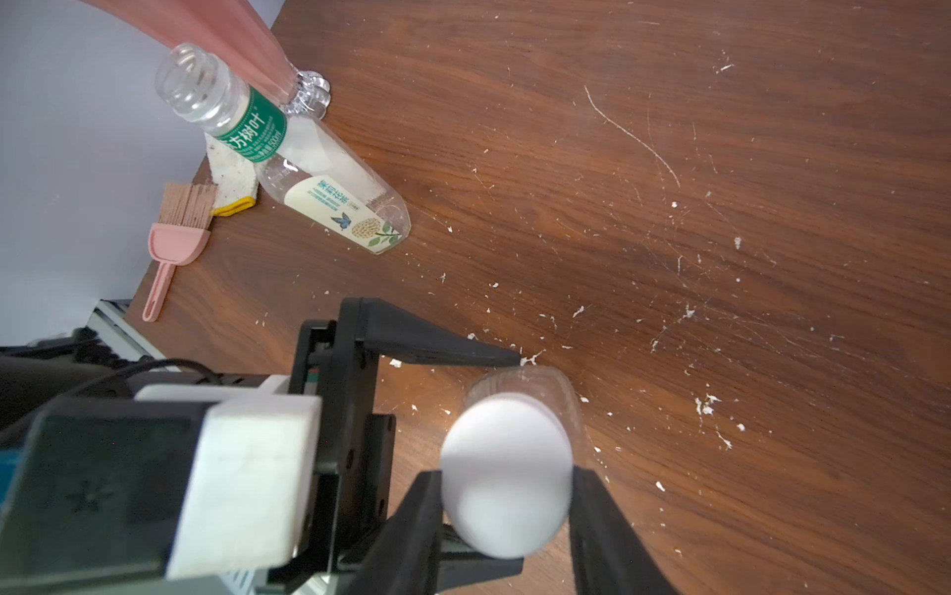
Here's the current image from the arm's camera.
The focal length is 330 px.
Q: If I poke the labelled bottle at [315, 176] on its left side, will it slide toward the centre of the photo?
(a) yes
(b) no
A: a
Q: With pixel x growing to the right, is the x of the small round white plastic cap at [506, 459] minus the x of the labelled bottle at [315, 176] positive or negative?
(a) negative
(b) positive
A: b
